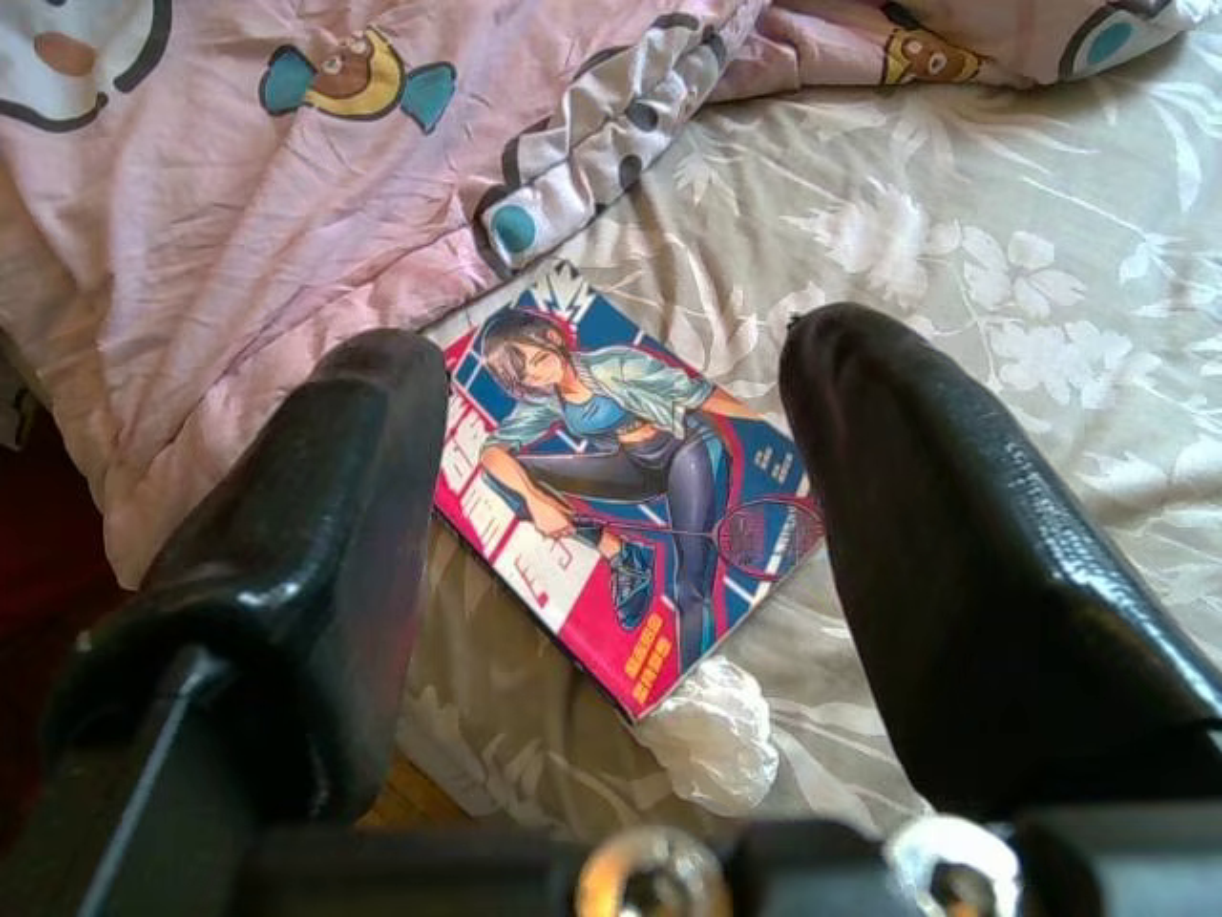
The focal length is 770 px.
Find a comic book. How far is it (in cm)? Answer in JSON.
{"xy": [621, 505], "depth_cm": 37.0}
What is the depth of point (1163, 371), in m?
0.43
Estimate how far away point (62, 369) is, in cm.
43.4
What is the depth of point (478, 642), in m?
0.36
